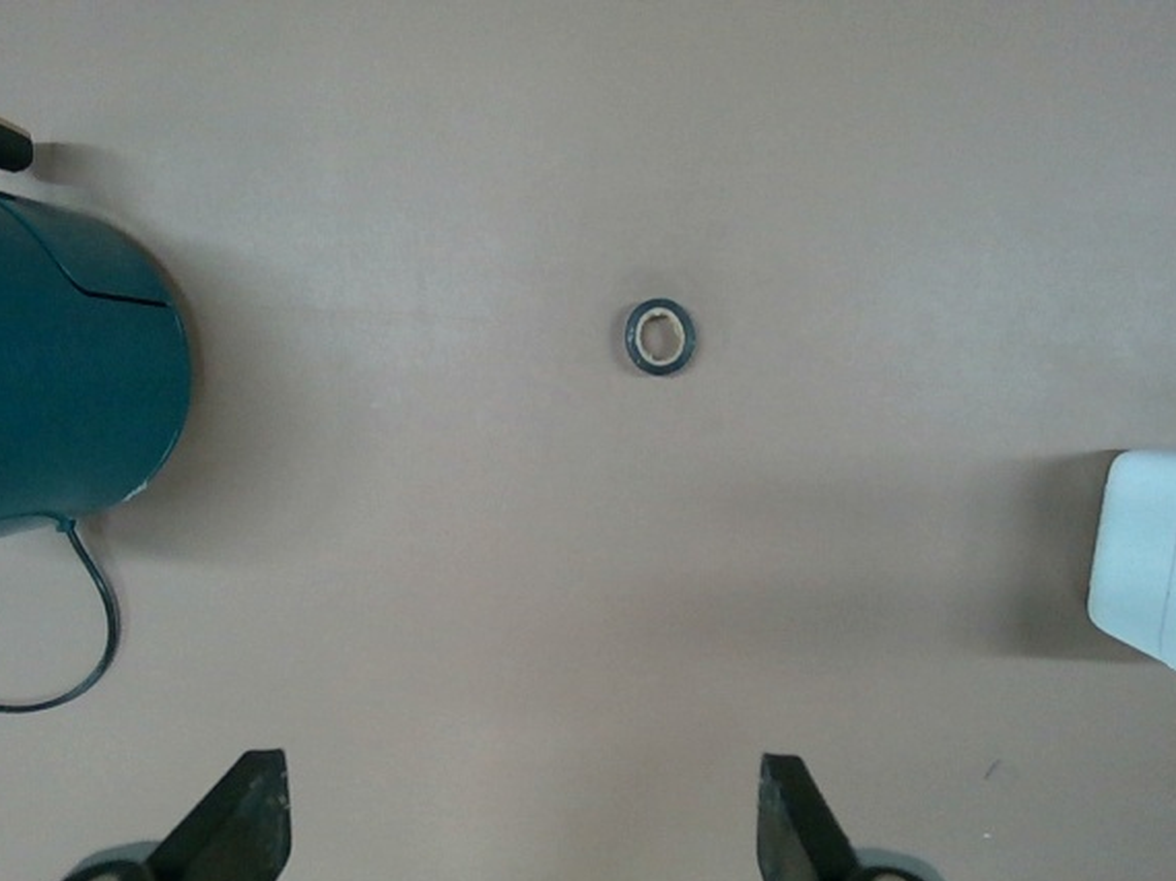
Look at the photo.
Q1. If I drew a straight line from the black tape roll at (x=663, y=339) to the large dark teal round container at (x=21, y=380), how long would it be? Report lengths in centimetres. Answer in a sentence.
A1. The actual distance between the black tape roll at (x=663, y=339) and the large dark teal round container at (x=21, y=380) is close to 40.5 cm.

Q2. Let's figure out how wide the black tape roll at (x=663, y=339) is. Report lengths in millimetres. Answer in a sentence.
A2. Width-wise, the black tape roll at (x=663, y=339) comes in at 53 mm.

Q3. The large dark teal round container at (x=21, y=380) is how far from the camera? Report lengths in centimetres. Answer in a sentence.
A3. Along the camera's viewing axis, the large dark teal round container at (x=21, y=380) is 42.0 cm out.

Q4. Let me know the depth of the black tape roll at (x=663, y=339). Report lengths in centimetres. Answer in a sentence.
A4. The black tape roll at (x=663, y=339) sits 59.7 cm from the camera.

